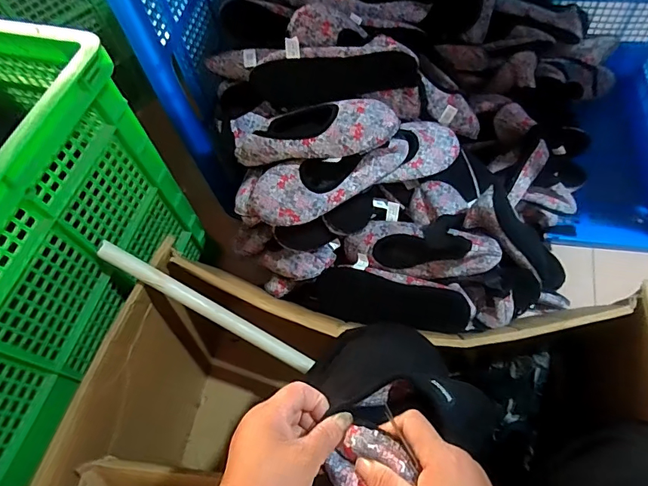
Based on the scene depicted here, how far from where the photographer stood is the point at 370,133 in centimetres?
62.3

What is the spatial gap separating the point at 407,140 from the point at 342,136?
0.464 ft

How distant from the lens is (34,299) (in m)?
0.57

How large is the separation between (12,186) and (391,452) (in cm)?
48.1

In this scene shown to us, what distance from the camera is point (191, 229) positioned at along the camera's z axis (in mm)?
888

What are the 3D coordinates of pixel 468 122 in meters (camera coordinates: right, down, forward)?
(0.271, -0.223, 0.810)

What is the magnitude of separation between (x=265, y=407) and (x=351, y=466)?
0.08 metres

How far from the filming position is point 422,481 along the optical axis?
0.30 m

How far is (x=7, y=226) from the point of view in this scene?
1.702ft

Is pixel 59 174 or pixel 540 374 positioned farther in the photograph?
pixel 540 374

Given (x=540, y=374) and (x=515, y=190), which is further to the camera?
(x=515, y=190)

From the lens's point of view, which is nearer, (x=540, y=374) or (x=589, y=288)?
(x=540, y=374)

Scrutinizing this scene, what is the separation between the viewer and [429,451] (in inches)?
12.07

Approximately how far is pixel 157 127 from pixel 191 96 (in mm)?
522

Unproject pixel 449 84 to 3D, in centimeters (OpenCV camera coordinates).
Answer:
(24.3, -30.5, 84.2)

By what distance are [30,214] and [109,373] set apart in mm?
238

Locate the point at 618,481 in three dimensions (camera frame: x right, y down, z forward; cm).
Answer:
(25.1, 20.2, 35.7)

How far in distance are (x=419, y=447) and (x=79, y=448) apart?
0.50 meters

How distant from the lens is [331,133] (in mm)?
636

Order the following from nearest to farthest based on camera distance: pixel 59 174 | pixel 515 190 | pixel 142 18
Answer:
pixel 59 174 < pixel 142 18 < pixel 515 190

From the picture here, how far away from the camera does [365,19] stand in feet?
2.65

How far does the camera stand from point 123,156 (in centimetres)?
68.0

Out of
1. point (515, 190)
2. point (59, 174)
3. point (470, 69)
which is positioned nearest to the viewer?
point (59, 174)
